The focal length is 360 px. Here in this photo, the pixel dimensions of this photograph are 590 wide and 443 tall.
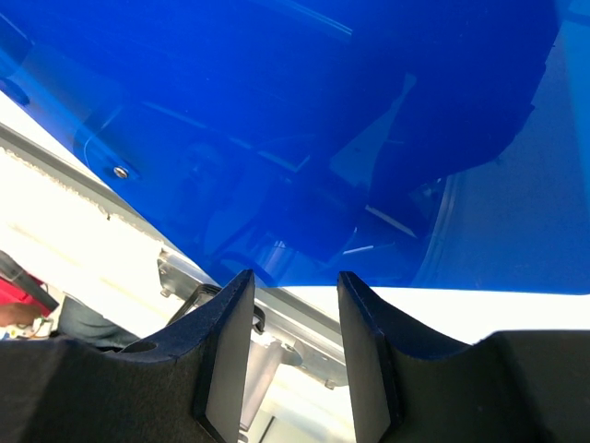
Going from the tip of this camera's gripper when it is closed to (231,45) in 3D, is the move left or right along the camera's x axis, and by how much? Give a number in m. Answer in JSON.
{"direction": "left", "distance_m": 0.019}

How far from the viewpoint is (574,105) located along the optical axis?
88 millimetres

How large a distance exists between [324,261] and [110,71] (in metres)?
0.13

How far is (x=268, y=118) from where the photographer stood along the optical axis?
12.9cm

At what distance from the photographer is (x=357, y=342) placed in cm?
10.1

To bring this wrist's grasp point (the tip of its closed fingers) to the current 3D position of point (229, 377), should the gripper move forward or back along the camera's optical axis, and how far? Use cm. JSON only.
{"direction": "back", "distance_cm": 5.4}

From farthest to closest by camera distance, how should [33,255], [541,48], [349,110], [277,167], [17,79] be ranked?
[33,255] > [17,79] > [277,167] > [349,110] > [541,48]

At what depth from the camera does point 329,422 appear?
57.0cm

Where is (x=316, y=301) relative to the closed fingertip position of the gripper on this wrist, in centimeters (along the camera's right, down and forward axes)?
(1.4, 3.0, 10.3)

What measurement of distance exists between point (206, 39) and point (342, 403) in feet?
1.38

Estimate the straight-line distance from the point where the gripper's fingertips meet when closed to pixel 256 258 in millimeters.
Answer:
70

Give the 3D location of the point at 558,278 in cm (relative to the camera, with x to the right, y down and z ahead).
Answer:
(9.5, 2.0, 13.1)

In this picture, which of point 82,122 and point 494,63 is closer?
point 494,63

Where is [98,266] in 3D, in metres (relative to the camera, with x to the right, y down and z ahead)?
(-0.243, 0.051, 0.435)

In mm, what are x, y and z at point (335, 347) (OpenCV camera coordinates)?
(27, 92, 270)

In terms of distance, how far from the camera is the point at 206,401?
0.07 metres

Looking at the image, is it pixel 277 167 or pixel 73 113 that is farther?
pixel 73 113

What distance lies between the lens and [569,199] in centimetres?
10.7

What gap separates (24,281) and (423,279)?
3.118 feet

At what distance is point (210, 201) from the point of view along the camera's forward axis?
187 mm

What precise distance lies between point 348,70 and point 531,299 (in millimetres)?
124

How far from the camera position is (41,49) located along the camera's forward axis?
14.9cm

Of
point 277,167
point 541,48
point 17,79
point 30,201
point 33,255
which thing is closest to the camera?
point 541,48

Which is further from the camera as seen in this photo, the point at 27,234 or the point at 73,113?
the point at 27,234

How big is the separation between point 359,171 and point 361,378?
2.72 inches

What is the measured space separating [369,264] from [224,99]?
96 millimetres

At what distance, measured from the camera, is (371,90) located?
105mm
